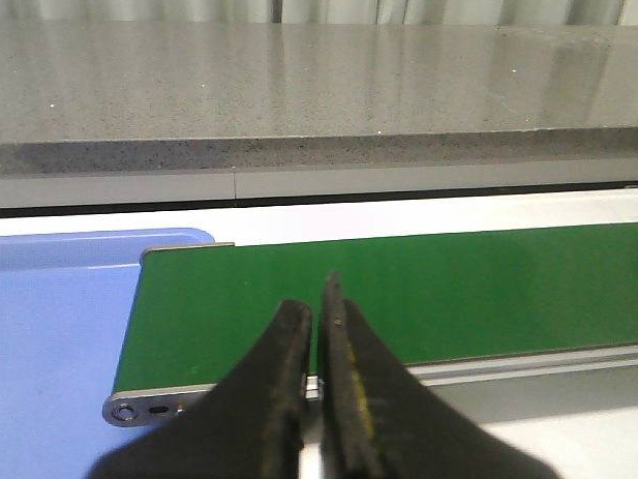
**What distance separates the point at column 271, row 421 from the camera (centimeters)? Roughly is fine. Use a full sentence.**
The depth of the point at column 271, row 421 is 7 cm.

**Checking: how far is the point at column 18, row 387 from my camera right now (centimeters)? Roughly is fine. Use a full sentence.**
In camera coordinates, the point at column 18, row 387 has a depth of 40 cm.

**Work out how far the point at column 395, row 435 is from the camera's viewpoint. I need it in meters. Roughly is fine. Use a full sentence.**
The point at column 395, row 435 lies at roughly 0.07 m from the camera.

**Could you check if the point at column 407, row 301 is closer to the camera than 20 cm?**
No

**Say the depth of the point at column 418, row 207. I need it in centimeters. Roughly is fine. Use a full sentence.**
In this image, the depth of the point at column 418, row 207 is roughly 65 cm.

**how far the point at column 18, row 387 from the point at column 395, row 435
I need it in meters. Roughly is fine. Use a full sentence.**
The estimated distance from the point at column 395, row 435 to the point at column 18, row 387 is 0.42 m.

